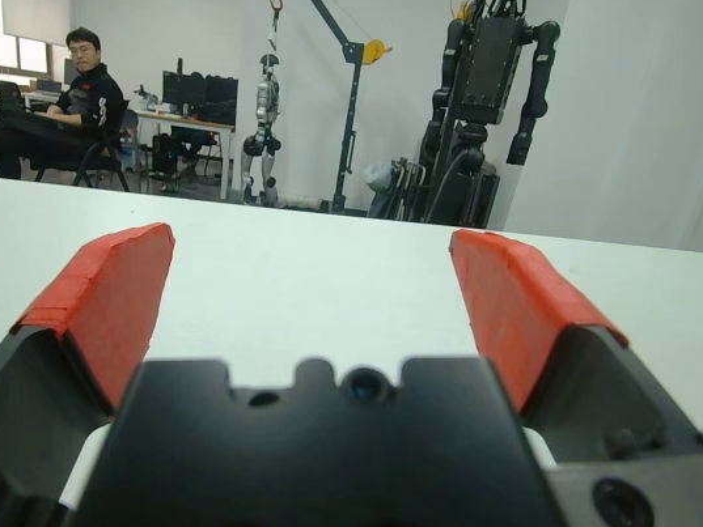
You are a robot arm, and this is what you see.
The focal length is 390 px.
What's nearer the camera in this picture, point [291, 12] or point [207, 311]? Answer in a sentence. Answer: The closer one is point [207, 311].
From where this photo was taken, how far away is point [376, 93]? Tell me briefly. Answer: Estimated at 287 cm.
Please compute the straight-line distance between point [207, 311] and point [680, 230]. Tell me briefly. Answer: Best guess: 341 cm.
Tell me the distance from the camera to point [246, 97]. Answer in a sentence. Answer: It's roughly 281 cm from the lens.
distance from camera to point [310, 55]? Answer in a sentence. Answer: I'd say 272 cm.
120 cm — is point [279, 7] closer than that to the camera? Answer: No
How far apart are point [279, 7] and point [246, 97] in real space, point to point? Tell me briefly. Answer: Approximately 60 cm.
